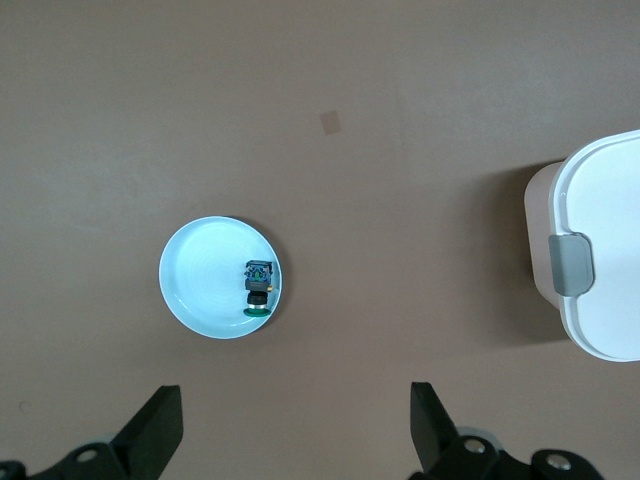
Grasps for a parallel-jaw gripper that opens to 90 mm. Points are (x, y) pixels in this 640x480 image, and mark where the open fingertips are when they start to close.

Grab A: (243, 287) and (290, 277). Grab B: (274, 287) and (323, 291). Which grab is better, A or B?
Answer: A

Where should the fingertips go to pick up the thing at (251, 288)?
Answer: [[241, 302], [262, 331]]

